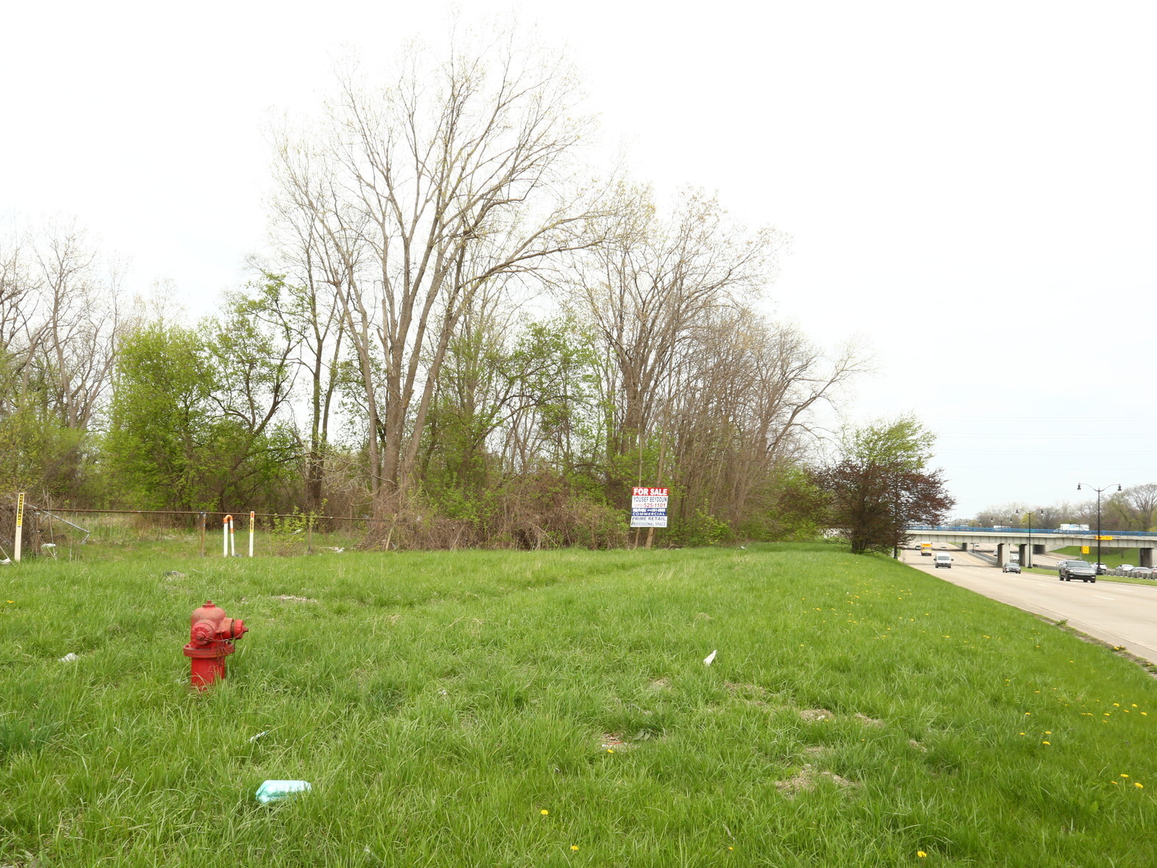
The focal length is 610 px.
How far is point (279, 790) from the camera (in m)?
2.857
